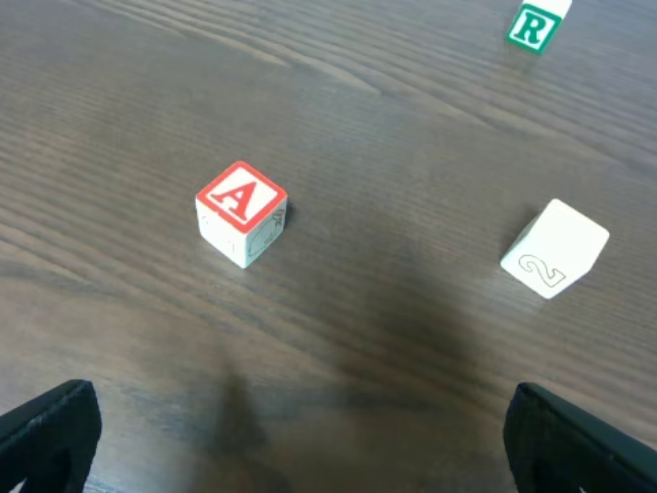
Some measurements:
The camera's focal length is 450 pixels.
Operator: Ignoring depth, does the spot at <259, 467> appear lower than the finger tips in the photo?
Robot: Yes.
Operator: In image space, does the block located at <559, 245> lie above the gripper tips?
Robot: Yes.
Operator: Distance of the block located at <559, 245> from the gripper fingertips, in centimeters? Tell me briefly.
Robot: Roughly 16.3 cm.
